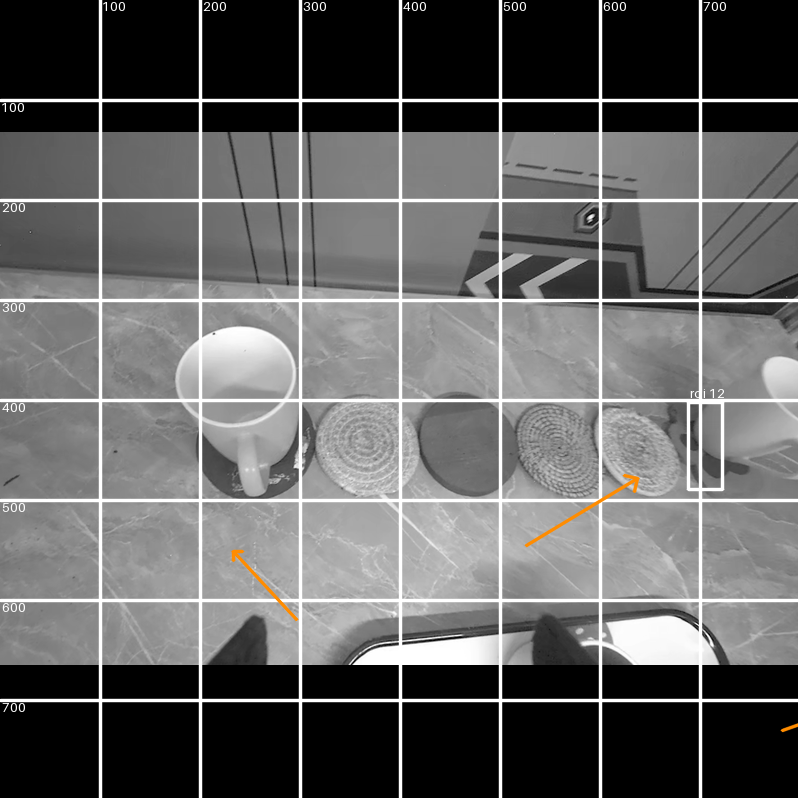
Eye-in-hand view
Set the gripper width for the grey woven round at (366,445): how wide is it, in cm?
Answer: 10.6 centimetres
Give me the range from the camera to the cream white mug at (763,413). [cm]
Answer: 38.2 centimetres
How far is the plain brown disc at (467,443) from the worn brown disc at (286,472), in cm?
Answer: 18.7 centimetres
